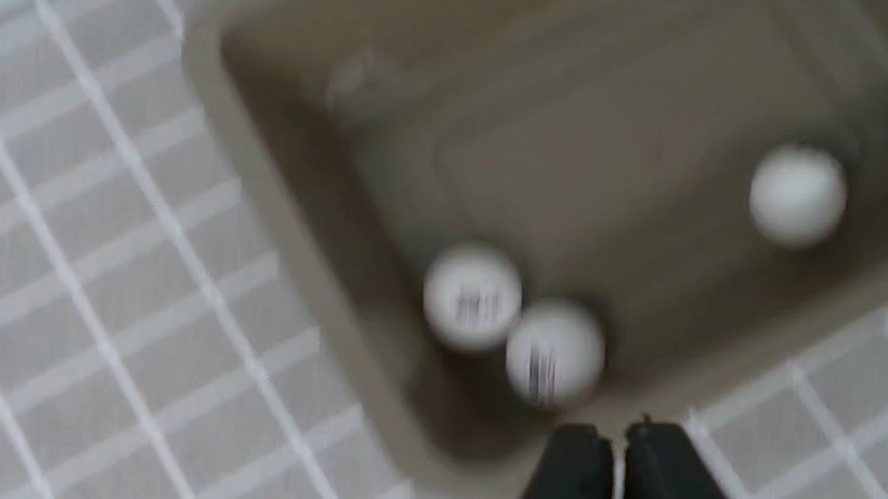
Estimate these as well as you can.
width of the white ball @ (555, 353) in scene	4.0 cm
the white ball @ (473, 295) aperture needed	4.0 cm
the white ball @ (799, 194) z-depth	46.0 cm
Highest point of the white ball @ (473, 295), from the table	2.0 cm
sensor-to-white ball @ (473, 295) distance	44.5 cm
